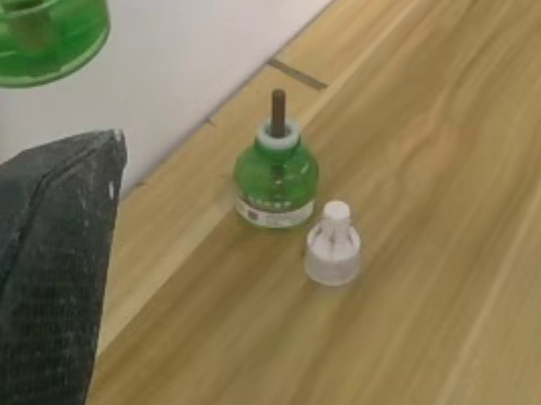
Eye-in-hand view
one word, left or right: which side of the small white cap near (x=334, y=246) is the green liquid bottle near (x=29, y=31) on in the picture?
left
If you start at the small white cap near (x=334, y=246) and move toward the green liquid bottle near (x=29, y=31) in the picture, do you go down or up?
up
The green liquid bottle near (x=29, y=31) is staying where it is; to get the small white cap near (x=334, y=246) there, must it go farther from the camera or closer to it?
closer
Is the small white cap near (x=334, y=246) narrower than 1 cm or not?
no
